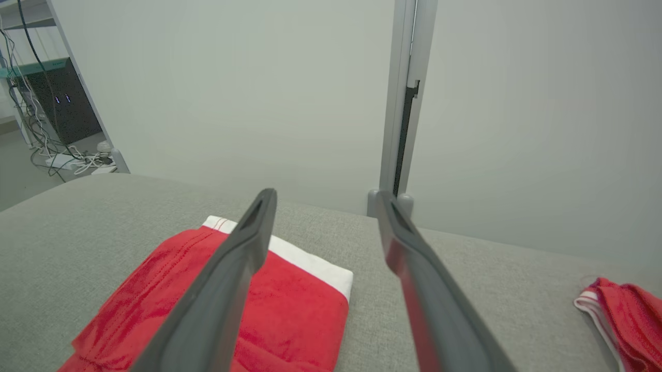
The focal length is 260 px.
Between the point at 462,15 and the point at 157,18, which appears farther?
the point at 157,18

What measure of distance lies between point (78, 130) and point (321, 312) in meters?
2.019

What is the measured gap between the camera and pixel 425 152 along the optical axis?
21.69 inches

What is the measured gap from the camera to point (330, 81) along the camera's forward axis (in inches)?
21.33

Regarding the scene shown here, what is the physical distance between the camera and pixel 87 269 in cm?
27.4

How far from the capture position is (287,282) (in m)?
0.208

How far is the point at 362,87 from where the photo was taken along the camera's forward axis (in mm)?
526

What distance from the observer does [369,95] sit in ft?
1.739

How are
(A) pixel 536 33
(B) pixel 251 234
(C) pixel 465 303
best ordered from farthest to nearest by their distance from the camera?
(A) pixel 536 33, (B) pixel 251 234, (C) pixel 465 303

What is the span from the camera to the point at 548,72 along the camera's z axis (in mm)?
409

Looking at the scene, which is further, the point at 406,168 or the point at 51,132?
the point at 51,132

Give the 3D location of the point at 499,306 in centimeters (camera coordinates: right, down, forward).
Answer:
(16.0, 11.7, 23.3)

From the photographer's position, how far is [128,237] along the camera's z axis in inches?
12.62

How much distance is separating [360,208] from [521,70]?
0.444 meters

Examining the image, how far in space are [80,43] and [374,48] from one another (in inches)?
35.56

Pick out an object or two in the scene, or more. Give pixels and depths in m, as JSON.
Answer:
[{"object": "garment", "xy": [289, 305], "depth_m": 0.197}]

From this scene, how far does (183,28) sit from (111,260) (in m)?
0.565

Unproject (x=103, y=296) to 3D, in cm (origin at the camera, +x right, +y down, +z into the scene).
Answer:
(-22.4, 11.4, 24.2)
